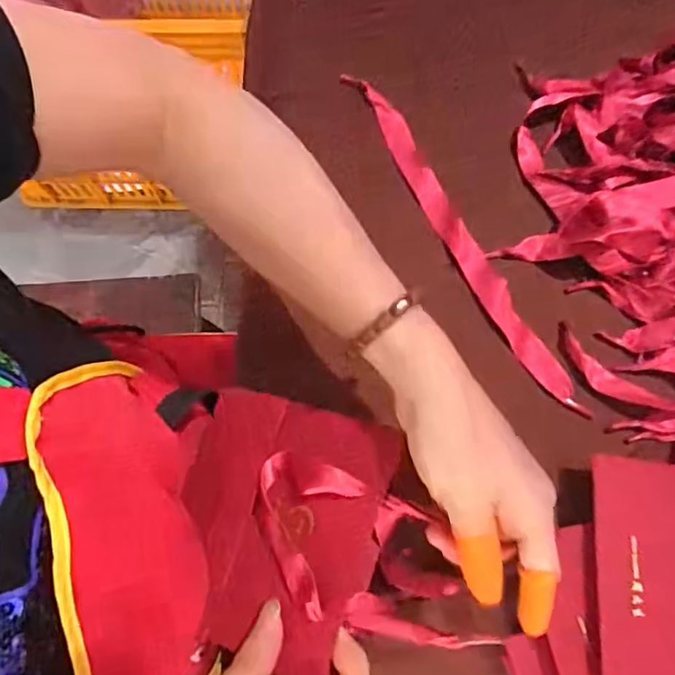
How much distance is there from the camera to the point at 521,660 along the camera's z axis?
31.2cm

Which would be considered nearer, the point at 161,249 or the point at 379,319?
the point at 379,319

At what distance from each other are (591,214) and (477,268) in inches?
3.31

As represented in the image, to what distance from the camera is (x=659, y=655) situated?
0.945 ft

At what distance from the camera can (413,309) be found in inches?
9.96

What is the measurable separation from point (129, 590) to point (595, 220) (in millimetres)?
356

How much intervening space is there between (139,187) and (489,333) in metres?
0.80

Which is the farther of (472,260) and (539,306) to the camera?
(539,306)

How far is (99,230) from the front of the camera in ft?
3.36

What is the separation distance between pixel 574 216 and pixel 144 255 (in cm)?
79.8

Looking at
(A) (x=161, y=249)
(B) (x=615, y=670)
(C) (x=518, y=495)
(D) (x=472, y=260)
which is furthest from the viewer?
(A) (x=161, y=249)

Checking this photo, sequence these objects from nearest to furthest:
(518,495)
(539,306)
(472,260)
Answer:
(518,495)
(472,260)
(539,306)

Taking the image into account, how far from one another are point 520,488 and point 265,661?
0.15 m

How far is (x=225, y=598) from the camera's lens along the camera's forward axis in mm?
303

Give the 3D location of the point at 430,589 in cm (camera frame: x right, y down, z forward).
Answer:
(5.8, 15.6, 33.3)

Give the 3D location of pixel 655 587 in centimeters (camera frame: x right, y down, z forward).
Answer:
(17.9, 14.1, 30.2)

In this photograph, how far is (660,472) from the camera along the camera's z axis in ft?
1.08

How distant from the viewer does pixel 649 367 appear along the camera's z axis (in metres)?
0.37

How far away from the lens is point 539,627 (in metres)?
0.27

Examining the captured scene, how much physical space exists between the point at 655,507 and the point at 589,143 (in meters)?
0.27

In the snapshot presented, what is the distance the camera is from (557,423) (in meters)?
0.37

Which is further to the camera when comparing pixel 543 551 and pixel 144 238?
pixel 144 238

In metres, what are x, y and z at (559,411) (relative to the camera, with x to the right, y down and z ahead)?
(0.151, 0.050, 0.368)
